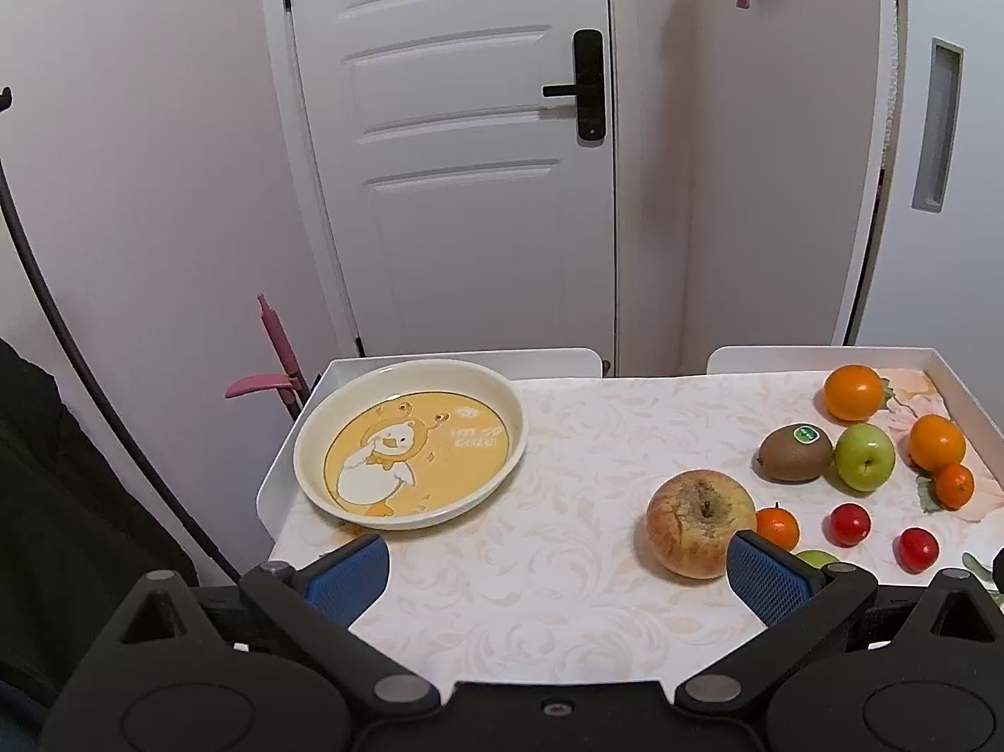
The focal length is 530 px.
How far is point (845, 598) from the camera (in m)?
0.080
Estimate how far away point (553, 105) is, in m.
1.090
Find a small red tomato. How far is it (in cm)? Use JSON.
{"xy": [849, 522], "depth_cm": 34.0}
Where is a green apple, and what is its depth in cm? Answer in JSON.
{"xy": [865, 452], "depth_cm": 36.7}
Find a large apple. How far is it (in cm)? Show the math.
Position in the image: (697, 509)
Endpoints: (666, 567), (727, 476)
Size in pixels = sqrt((727 - 666)**2 + (567 - 476)**2) = 110 px
Actual size ~ 7.1 cm
Distance from the camera = focal length * actual size / size in pixels = 530 * 7.1 / 110 = 34.2 cm
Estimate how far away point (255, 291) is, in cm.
104.7
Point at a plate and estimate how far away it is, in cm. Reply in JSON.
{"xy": [414, 442], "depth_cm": 45.5}
